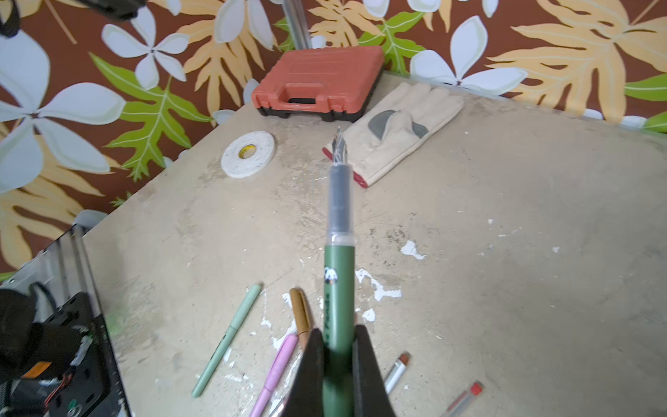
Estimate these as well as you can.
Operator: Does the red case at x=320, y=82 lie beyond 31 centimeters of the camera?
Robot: Yes.
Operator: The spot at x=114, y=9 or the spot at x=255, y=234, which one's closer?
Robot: The spot at x=114, y=9.
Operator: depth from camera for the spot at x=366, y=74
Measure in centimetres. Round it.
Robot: 48 centimeters.
